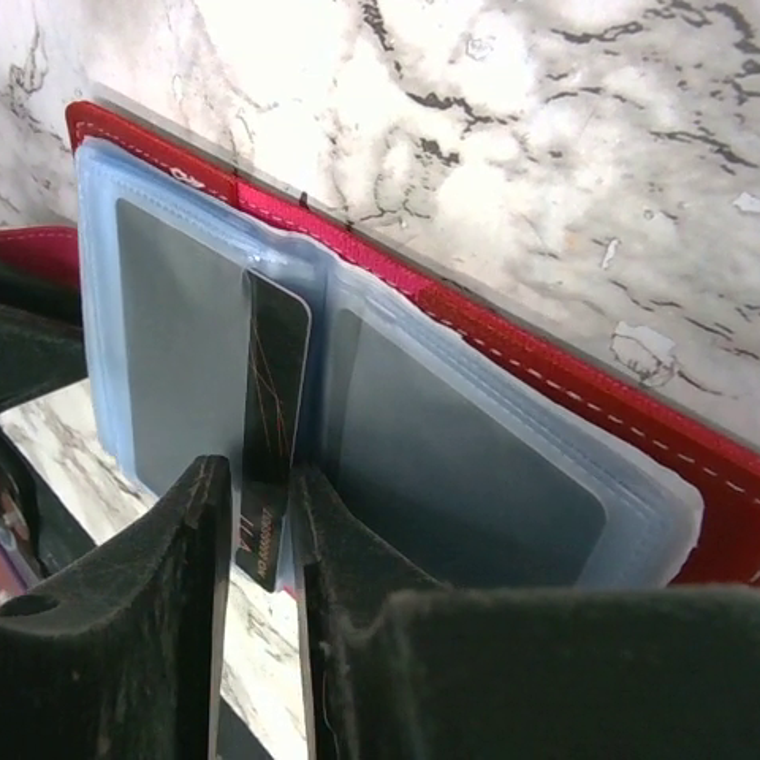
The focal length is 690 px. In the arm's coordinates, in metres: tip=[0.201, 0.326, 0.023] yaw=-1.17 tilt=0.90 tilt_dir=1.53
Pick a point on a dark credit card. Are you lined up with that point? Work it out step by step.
Dark credit card: pixel (271, 396)
Going straight down, the gripper lands at: (260, 471)
Error right in the picture ≈ 0.007 m
Error up in the picture ≈ 0.023 m
Picture right, in the arm's axes = (cos(yaw), sin(yaw)) = (cos(-1.17), sin(-1.17)) = (0.390, -0.921)
Picture up, in the arm's axes = (-sin(yaw), cos(yaw)) = (0.921, 0.390)
Move = error right × picture right + error up × picture up = 0.007 × (0.390, -0.921) + 0.023 × (0.921, 0.390) = (0.024, 0.003) m
Goal = tip + move = (0.201, 0.326) + (0.024, 0.003) = (0.225, 0.329) m
Length of the move = √(0.024² + 0.003²) = 0.024 m
Lined up (within 0.02 m)? 0.024 ≥ 0.02, so no
